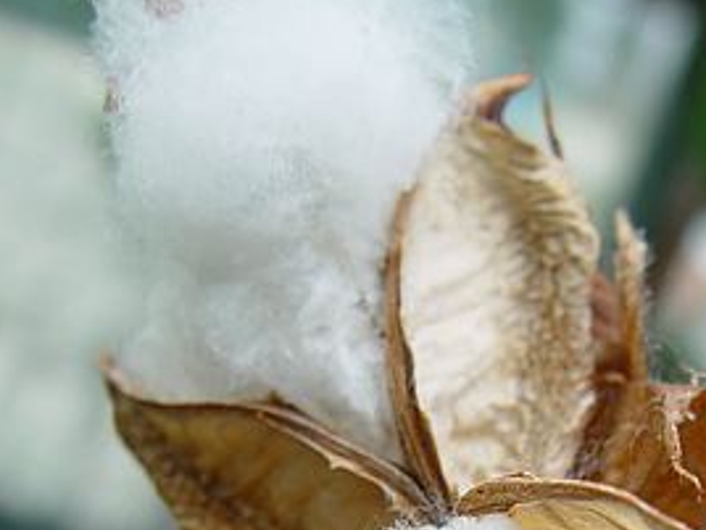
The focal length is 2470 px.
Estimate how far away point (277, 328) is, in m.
0.222
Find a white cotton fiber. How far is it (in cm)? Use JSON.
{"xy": [275, 154], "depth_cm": 21.7}
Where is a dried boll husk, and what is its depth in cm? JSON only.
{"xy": [470, 449], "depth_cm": 22.2}
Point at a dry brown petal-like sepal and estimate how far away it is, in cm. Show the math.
Pixel: (488, 304)
Opposite edges: (488, 478), (493, 83)
Size in pixels = sqrt((493 - 488)^2 + (478 - 83)^2) = 395 px
Physical size: about 3.6 cm
Distance = focal length * physical size / size in pixels = 2470 * 3.6 / 395 = 22.5 cm
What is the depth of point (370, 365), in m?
0.226
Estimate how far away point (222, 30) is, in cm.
21.8
